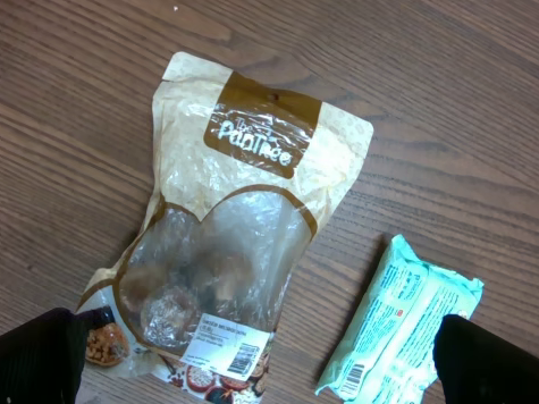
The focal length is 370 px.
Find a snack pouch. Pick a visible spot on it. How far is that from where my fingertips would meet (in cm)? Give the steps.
Where the fingertips would meet: pixel (253, 330), depth: about 9.5 cm
Snack pouch: pixel (261, 149), depth: about 25.2 cm
Ahead = object depth - fingertip depth = 25.2 - 9.5 = 15.7 cm
Right of the fingertips: about 0.4 cm
Down from the fingertips: about -6.9 cm
Total distance = sqrt(ahead^2 + right^2 + down^2) = sqrt(15.7^2 + 0.4^2 + (-6.9)^2) = 17.2 cm
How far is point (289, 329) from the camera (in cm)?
27.7
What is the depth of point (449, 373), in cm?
8.9
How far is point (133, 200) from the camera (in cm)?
26.6
